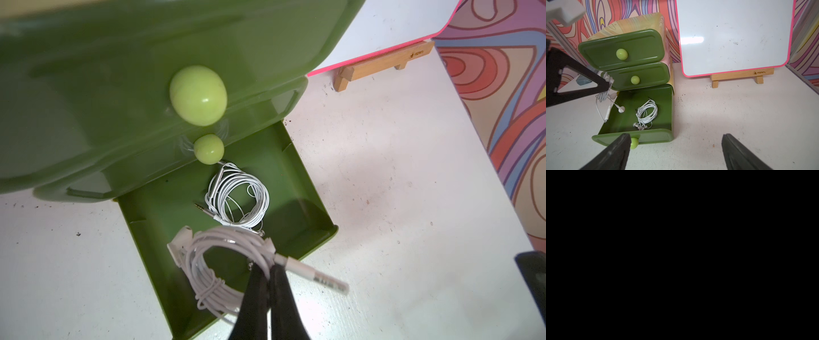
For this image, determine the depth of the earphones at pixel (217, 203). A rough figure will do. Answer in a sentence. Answer: The distance between the lens and the earphones at pixel (217, 203) is 25 centimeters.
Distance of the spot at (258, 98) from the lens? A rough figure will do. Answer in a sentence. Answer: The spot at (258, 98) appears at a camera distance of 14 centimeters.
I want to know how far the spot at (290, 311) is from the spot at (218, 209). A rough figure will do. Answer in a sentence. Answer: Between the spot at (290, 311) and the spot at (218, 209), the distance is 20 centimeters.
Distance of the spot at (218, 209) from the lens? A rough figure will do. Answer in a sentence. Answer: The camera is separated from the spot at (218, 209) by 25 centimeters.
Work out whether the spot at (333, 219) or the spot at (173, 184) is the more distant one. Answer in a sentence. Answer: Measured from the camera, the farther of the spot at (333, 219) and the spot at (173, 184) is the spot at (333, 219).
Could you figure out which of the spot at (383, 276) and the spot at (290, 311) is farther away? Answer in a sentence. Answer: When the spot at (383, 276) and the spot at (290, 311) are compared by camera distance, the farther is the spot at (383, 276).
What is the depth value of the spot at (396, 227)? A rough figure will do. Answer in a sentence. Answer: The image puts the spot at (396, 227) at a depth of 31 centimeters.
